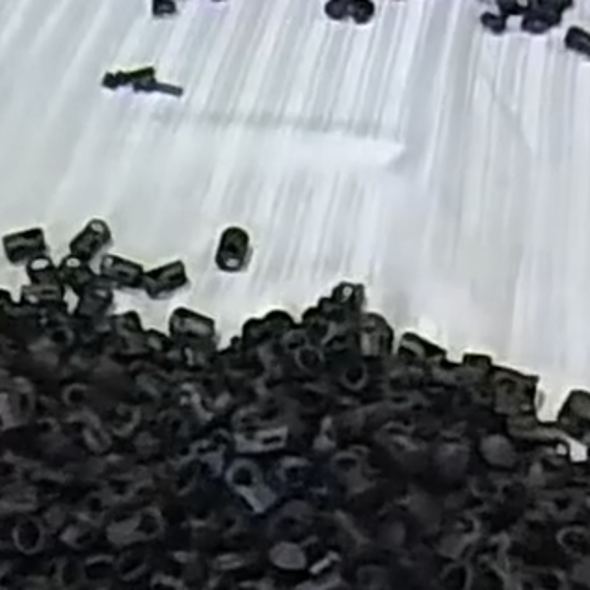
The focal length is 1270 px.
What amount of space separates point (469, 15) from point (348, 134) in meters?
0.11

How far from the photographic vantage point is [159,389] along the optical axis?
1.607 feet

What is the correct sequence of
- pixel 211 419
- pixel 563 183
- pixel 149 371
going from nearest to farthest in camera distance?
pixel 211 419 → pixel 149 371 → pixel 563 183

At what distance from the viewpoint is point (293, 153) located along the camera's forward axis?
0.63 metres

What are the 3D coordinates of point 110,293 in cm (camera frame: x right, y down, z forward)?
(-8.2, -0.1, 56.2)

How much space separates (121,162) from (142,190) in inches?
0.96

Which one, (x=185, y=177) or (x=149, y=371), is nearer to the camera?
(x=149, y=371)

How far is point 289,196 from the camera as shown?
0.60 m

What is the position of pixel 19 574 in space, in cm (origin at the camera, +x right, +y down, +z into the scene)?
(-9.3, 9.4, 42.3)

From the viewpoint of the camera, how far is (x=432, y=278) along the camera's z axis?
0.56 meters

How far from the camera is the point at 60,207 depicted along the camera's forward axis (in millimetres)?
606

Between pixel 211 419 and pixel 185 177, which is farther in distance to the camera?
pixel 185 177

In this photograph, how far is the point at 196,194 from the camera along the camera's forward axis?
24.02 inches

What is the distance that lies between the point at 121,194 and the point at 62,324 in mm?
97

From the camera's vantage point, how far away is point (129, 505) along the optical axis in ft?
1.44

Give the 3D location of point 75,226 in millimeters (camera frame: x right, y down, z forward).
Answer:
(-103, -32, 590)

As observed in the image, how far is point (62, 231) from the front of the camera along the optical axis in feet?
1.93

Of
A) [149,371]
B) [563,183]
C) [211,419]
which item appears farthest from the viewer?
[563,183]

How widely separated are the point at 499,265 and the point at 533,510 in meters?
0.14

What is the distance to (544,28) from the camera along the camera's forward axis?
0.68m

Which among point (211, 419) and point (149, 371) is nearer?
point (211, 419)

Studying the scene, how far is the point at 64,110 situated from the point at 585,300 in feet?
0.93

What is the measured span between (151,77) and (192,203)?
0.10 meters
